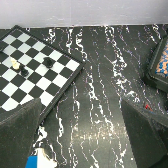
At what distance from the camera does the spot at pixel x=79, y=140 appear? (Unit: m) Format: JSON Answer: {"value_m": 0.378}
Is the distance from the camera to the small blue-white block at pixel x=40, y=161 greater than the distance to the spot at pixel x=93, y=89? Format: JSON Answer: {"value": false}
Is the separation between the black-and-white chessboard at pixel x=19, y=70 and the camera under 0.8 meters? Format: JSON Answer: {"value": true}
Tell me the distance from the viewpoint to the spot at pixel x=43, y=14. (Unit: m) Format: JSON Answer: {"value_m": 0.513}
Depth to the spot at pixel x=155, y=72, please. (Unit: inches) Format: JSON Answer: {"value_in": 17.0}
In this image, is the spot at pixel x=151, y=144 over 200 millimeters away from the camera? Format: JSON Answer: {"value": false}
